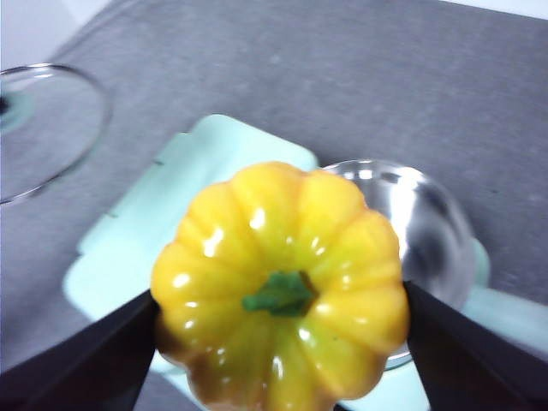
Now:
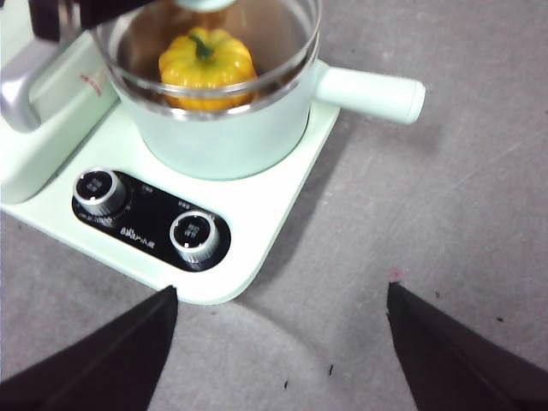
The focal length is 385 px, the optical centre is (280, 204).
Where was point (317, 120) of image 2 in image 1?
hidden
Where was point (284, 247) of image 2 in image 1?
out of view
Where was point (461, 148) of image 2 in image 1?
out of view
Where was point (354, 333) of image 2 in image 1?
out of view
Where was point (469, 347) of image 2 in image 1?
on the gripper
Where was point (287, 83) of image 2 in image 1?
hidden
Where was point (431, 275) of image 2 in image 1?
out of view
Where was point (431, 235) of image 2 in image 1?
out of view
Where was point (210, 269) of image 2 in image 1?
out of view
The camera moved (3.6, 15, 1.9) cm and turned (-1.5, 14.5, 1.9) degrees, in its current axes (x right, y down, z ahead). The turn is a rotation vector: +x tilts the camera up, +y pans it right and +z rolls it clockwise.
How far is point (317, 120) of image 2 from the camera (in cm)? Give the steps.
Same point in image 1: hidden, so can't triangulate
Estimated depth ≈ 35.0 cm
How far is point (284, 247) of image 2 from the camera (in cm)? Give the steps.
Same point in image 1: out of view, so can't triangulate
Estimated depth ≈ 35.5 cm
